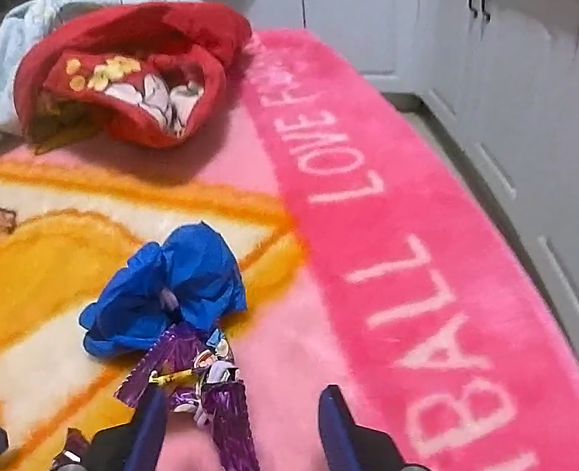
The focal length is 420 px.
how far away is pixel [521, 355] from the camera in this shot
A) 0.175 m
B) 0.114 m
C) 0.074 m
A
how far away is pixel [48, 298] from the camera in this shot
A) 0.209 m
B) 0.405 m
A
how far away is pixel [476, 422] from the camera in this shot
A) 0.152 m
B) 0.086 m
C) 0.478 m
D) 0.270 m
A
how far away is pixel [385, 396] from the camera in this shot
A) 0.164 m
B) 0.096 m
A
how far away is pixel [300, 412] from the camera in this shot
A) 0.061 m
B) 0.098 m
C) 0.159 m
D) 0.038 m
C
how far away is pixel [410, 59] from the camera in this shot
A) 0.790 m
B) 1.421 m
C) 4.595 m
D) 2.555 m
B
